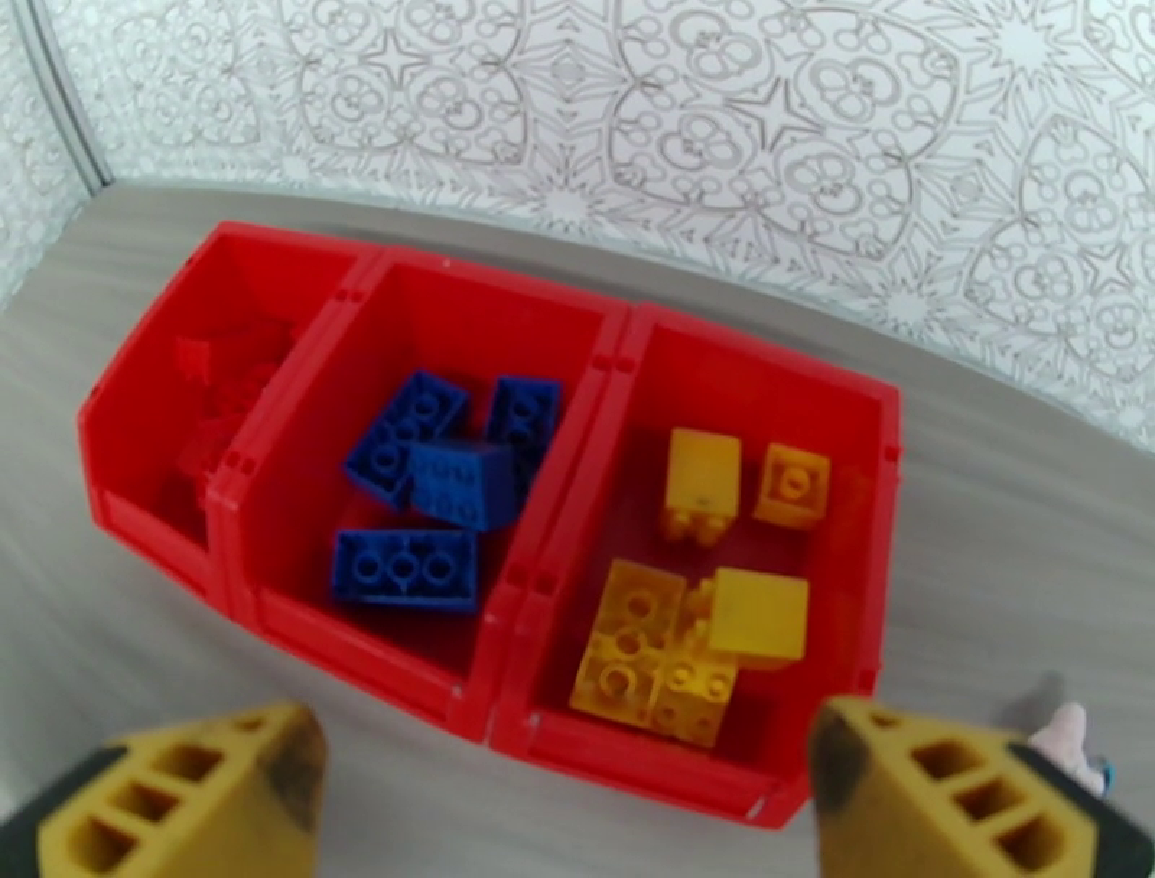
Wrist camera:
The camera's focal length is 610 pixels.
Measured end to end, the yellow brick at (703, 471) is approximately 5 cm.
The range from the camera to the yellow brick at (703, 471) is 26 cm.
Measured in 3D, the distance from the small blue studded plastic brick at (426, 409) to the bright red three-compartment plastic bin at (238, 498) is 11 cm.
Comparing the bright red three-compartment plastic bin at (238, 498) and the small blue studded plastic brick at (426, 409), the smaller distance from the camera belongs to the bright red three-compartment plastic bin.
